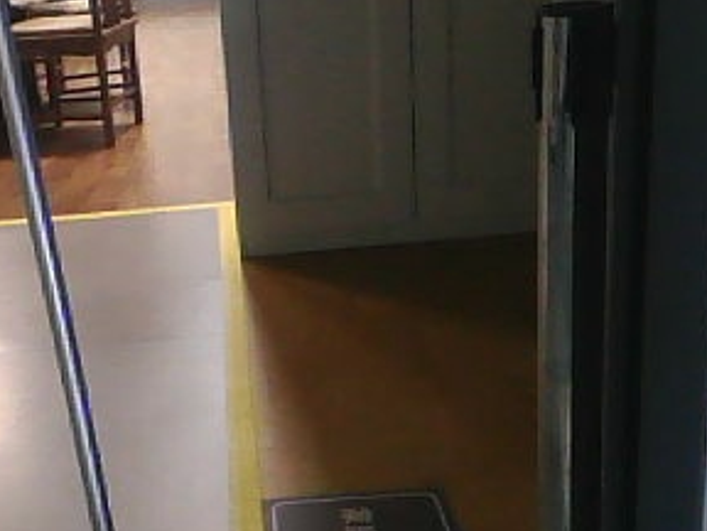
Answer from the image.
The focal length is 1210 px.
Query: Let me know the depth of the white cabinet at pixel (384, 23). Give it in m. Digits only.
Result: 3.326
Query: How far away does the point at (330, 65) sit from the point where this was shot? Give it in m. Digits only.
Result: 3.348
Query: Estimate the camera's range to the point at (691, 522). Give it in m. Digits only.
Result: 0.606
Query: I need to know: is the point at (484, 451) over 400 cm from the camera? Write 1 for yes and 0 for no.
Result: 0
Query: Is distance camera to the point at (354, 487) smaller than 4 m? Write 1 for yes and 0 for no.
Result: 1
